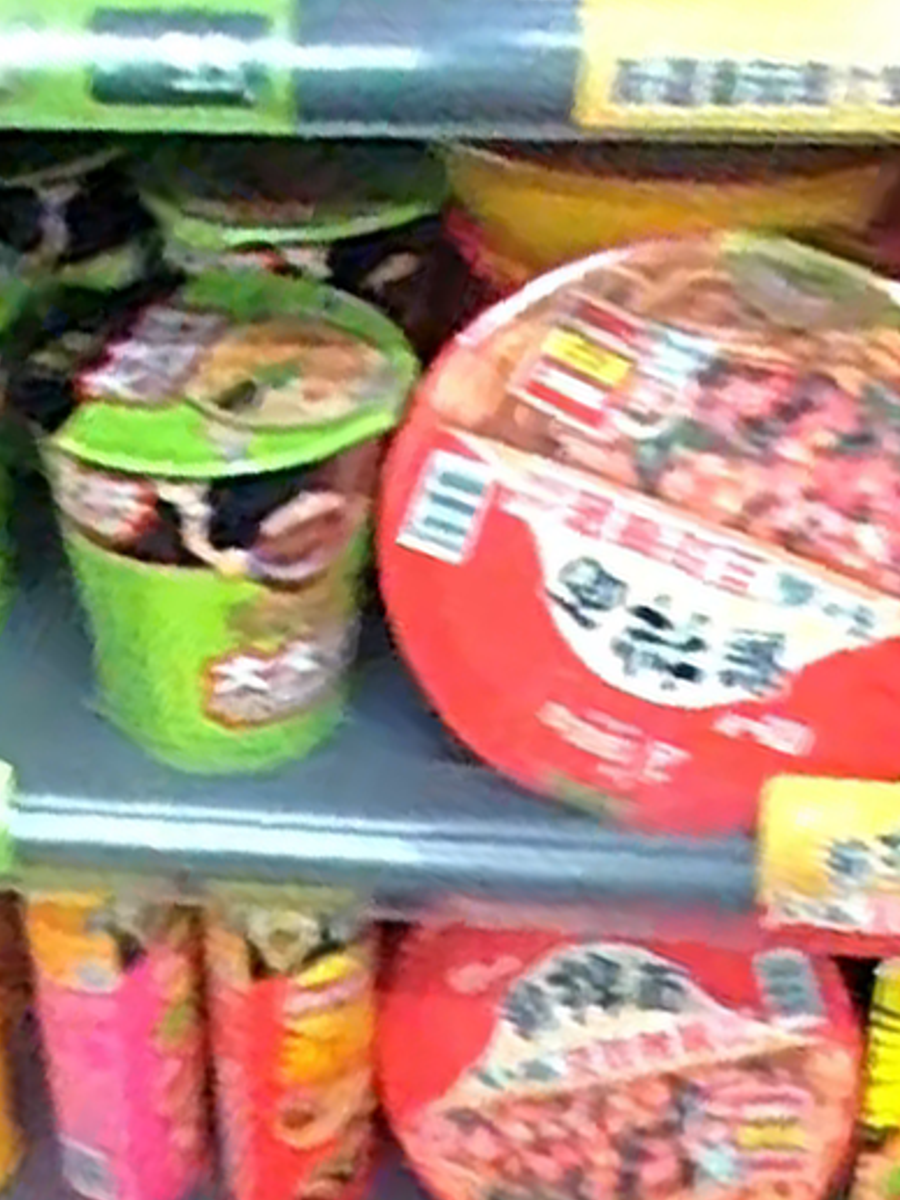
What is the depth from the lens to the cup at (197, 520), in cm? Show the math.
Edge pixels: (221, 270), (221, 774)
Real size across the view ≈ 16.5 cm
Size in pixels = 774 - 270 = 504 px
Focal length ≈ 1820 px
Distance from the camera = focal length · real size / size in pixels = 1820 · 16.5 / 504 = 59.6 cm
